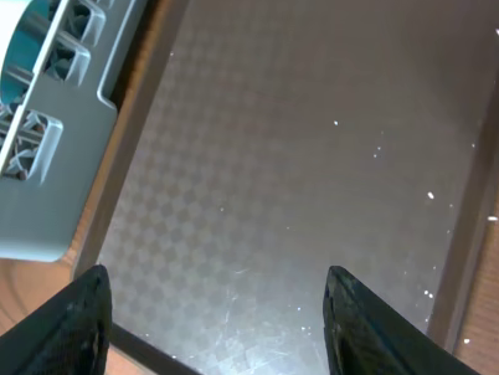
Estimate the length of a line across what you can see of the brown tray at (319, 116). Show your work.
Actual size: about 30.5 cm
Edge pixels: (137, 93), (494, 188)
Size in the image = sqrt((494 - 137)^2 + (188 - 93)^2) = 369 px
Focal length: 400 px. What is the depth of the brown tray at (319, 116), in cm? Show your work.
Depth = focal length * actual size / size in the image = 400 * 30.5 / 369 = 33.1 cm
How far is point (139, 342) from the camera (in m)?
0.342
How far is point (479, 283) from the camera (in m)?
0.247
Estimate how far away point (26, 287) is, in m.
0.418
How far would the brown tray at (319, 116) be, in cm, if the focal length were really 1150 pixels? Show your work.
Depth = focal length * actual size / size in the image = 1150 * 30.5 / 369 = 95.1 cm
